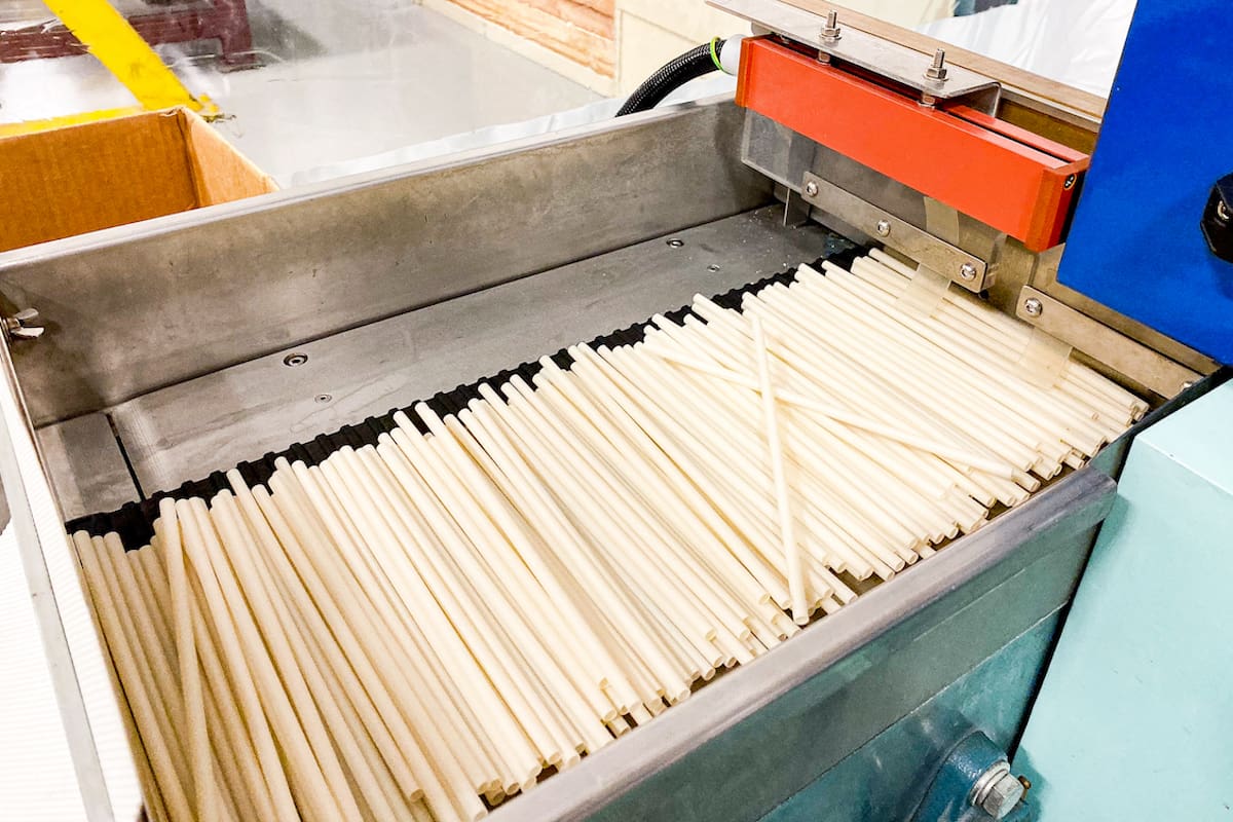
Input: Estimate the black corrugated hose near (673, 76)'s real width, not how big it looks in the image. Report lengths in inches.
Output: The black corrugated hose near (673, 76): about 0.7 inches.
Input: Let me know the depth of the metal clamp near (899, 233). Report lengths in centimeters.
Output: 71.8 centimeters.
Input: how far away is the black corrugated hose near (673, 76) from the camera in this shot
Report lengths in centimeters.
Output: Its depth is about 86.8 centimeters.
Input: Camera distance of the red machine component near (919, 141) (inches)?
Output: It's 25.4 inches away.
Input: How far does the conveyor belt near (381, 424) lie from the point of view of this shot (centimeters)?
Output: The camera is 64.0 centimeters from the conveyor belt near (381, 424).
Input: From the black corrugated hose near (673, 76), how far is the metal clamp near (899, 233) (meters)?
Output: About 0.233 meters, straight-line.
